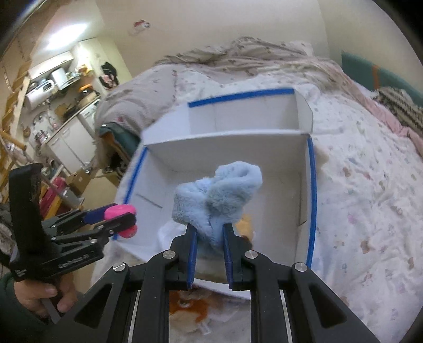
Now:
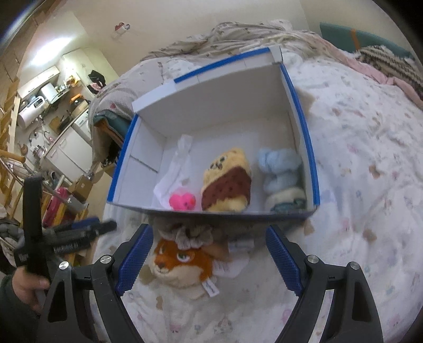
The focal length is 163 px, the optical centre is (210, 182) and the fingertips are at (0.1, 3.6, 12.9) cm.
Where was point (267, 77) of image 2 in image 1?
[291, 142]
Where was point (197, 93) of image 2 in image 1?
[214, 144]
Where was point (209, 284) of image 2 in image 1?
[203, 324]
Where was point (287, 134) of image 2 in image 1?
[294, 201]
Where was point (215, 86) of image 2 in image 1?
[234, 142]
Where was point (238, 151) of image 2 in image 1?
[246, 218]
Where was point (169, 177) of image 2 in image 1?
[174, 221]
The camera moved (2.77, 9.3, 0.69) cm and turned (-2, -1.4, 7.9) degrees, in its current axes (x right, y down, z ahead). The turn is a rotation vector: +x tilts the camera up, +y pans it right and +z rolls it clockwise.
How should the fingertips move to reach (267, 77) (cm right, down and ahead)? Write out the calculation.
Match in image 1: (291, 142)
Lens distortion: too large to triangulate
Depth by eye: about 22.3 cm
Right of the camera: about 9.8 cm
Down from the camera: about -18.1 cm
Offset = (right, down, depth) - fingertips = (9.8, -18.1, 22.3) - (0.1, 3.6, 12.9) = (9.7, -21.7, 9.4) cm
If I closed now, would that point be between the fingertips? no
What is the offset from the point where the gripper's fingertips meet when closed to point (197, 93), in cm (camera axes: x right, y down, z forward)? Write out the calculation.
Match in image 1: (214, 144)
Lens distortion: too large to triangulate
Depth by eye: about 28.1 cm
Right of the camera: about -2.5 cm
Down from the camera: about -17.4 cm
Offset = (right, down, depth) - fingertips = (-2.5, -17.4, 28.1) - (0.1, 3.6, 12.9) = (-2.6, -21.0, 15.2) cm
If I closed now, would that point be between the fingertips? no
